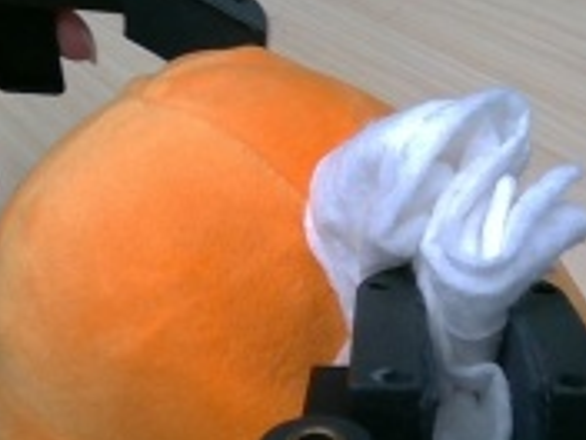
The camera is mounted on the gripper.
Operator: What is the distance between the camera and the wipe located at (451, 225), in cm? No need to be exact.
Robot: 9cm.
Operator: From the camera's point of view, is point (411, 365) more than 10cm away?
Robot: No.
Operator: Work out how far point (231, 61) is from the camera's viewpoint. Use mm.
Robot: 135mm.
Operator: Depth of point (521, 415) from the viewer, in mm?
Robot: 80mm.
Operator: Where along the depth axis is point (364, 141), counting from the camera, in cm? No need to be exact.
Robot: 11cm.
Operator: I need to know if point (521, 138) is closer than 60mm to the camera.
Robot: No.
